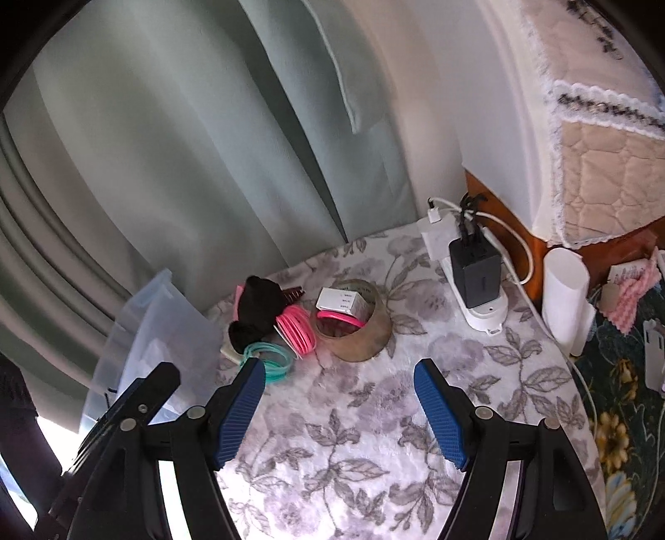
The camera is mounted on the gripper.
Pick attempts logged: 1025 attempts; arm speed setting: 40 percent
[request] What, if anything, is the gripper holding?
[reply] The gripper isn't holding anything.
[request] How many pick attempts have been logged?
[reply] 1025 pick attempts have been logged.
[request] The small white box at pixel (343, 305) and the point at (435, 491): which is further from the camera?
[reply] The small white box at pixel (343, 305), by depth.
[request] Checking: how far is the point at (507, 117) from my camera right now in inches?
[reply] It's roughly 5.7 in from the lens.
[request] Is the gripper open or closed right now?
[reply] It is open.
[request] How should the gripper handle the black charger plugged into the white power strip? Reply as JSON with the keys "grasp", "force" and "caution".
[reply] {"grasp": "close the fingers on opposite sides of the black body", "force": "firm but moderate", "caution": "pull it straight out of the socket and do not tug on the cables"}
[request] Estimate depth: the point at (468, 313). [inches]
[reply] The camera is 9.8 in from the point at (468, 313).
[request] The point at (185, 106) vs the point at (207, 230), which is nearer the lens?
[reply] I'd say the point at (185, 106).
